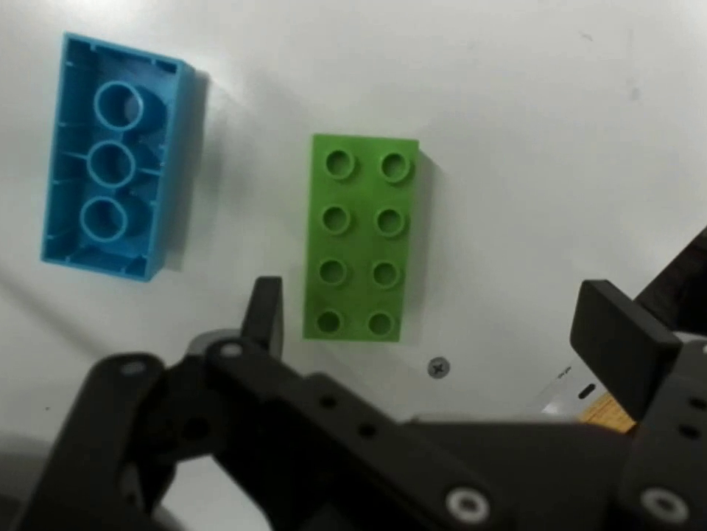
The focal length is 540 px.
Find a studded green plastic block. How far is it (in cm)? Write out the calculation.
Position in the image: (362, 248)
Edge pixels: (358, 341), (368, 136)
Span in pixels = sqrt((368 - 358)^2 + (341 - 136)^2) = 205 px
True span ≈ 6.5 cm
Depth = focal length * true span / span in pixels = 540 * 6.5 / 205 = 17.1 cm
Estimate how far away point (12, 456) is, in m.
0.199
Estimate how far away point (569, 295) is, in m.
0.194
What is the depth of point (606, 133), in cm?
18.1
